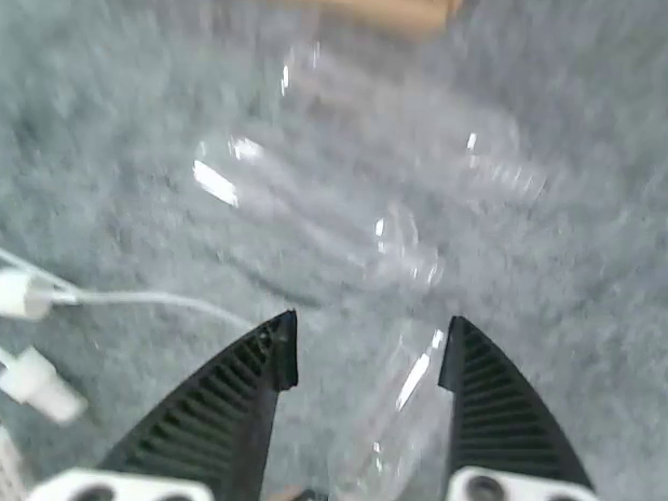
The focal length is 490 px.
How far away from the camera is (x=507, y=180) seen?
223 mm

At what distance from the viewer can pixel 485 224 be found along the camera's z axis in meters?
0.23

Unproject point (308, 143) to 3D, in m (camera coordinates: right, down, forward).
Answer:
(-0.012, -0.049, 0.220)

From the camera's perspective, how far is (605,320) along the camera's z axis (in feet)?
0.79

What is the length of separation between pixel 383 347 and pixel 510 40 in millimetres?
154

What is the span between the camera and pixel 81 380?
0.26 m

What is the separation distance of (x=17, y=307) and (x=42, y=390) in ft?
0.14

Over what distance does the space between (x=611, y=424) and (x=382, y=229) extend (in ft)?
0.55

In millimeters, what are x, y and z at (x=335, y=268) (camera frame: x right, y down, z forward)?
(1, 9, 238)

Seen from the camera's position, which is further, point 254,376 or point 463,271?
point 463,271

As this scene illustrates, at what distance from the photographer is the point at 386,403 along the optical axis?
10.24 inches

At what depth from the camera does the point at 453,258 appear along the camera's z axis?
235 mm

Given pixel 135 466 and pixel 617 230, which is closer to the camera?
pixel 135 466

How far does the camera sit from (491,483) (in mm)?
80

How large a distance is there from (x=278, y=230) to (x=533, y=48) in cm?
13.8

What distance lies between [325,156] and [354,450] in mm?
162

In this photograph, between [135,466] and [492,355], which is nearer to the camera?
[135,466]

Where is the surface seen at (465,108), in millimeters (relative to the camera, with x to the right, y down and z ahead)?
(58, -63, 214)

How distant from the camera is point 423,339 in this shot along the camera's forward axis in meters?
0.25

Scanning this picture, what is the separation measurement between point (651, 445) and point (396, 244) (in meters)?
0.18

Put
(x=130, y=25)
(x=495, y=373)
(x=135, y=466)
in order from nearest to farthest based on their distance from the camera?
(x=135, y=466) → (x=495, y=373) → (x=130, y=25)

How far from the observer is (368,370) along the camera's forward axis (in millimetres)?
254

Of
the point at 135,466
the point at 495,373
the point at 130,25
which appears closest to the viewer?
the point at 135,466
